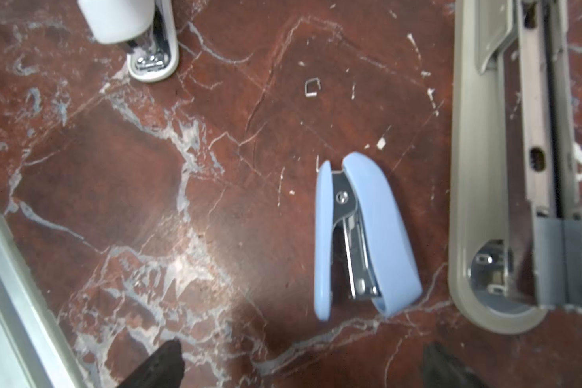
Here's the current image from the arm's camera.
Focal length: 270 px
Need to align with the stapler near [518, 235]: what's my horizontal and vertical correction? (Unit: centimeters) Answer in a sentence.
Lining the jaws up with the stapler near [518, 235] requires a translation of 7.9 centimetres right and 3.5 centimetres up.
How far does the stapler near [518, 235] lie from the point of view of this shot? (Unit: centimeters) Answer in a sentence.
The distance from the camera to the stapler near [518, 235] is 9.4 centimetres.
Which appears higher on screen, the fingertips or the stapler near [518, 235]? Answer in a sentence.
In the picture, the stapler near [518, 235] appears higher than the fingertips.
